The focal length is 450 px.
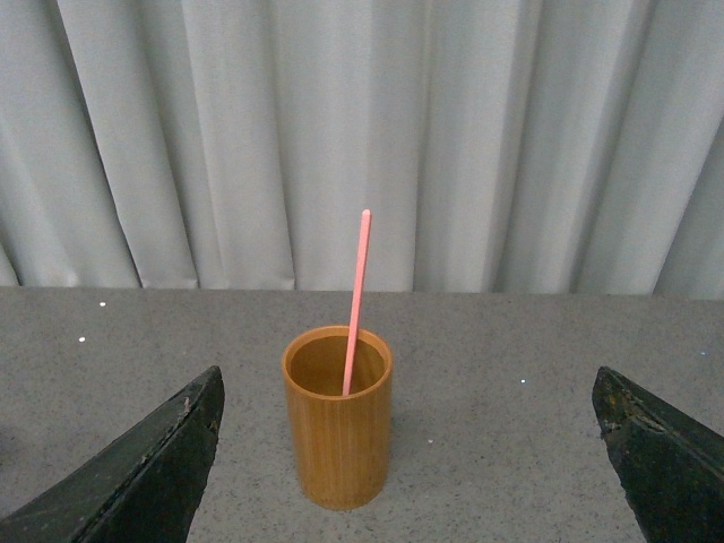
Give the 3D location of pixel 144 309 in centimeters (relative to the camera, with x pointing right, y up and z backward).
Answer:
(-29.9, -4.4, -61.4)

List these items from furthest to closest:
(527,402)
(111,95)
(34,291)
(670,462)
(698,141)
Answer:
(34,291) > (698,141) > (111,95) > (527,402) > (670,462)

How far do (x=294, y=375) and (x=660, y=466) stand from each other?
29.4 cm

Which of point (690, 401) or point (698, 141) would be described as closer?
point (690, 401)

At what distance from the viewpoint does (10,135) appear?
1.793 feet

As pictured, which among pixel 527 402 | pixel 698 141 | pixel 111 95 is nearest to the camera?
pixel 527 402

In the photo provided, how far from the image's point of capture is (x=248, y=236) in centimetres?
60.7

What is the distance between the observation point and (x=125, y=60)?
0.493 meters

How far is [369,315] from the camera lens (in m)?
0.603

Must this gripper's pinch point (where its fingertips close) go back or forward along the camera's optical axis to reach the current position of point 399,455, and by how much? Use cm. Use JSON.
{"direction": "forward", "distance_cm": 31.4}

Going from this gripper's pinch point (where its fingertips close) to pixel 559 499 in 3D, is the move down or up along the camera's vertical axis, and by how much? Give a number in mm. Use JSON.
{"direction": "down", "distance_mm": 165}

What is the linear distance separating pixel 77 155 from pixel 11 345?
0.248 metres

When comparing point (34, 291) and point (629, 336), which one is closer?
point (629, 336)

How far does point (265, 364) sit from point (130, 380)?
148 mm

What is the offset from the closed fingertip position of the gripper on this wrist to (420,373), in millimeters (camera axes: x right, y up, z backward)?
(57, -87, -407)

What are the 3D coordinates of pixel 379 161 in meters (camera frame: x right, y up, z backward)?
(0.021, 0.143, -0.557)

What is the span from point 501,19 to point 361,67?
0.159 meters

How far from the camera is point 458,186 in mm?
598

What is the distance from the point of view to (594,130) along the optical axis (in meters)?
0.543

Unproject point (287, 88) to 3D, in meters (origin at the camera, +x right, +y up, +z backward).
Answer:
(-0.090, 0.227, -0.542)

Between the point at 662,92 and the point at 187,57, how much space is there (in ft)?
1.857

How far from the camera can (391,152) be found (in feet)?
1.820

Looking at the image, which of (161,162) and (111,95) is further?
(161,162)

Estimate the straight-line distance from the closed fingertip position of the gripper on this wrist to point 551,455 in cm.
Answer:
38.4

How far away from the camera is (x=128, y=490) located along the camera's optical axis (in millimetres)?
66

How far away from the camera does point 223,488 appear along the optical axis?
0.385 meters

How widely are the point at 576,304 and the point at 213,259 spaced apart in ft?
1.702
